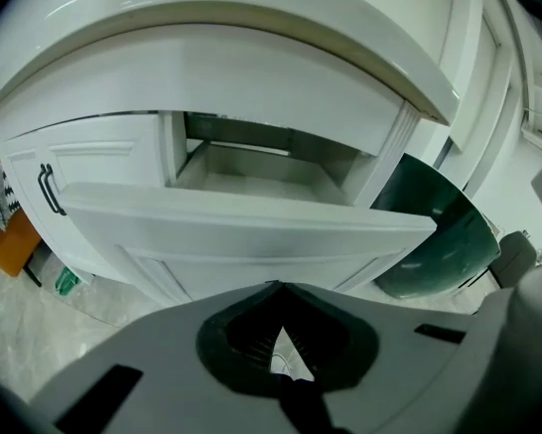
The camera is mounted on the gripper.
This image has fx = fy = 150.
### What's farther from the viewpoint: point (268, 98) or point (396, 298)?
point (396, 298)

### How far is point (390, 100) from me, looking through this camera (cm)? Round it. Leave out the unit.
12

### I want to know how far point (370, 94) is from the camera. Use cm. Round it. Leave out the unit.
11

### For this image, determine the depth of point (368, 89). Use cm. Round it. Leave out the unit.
11

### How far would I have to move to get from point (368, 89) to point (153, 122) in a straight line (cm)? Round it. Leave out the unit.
24

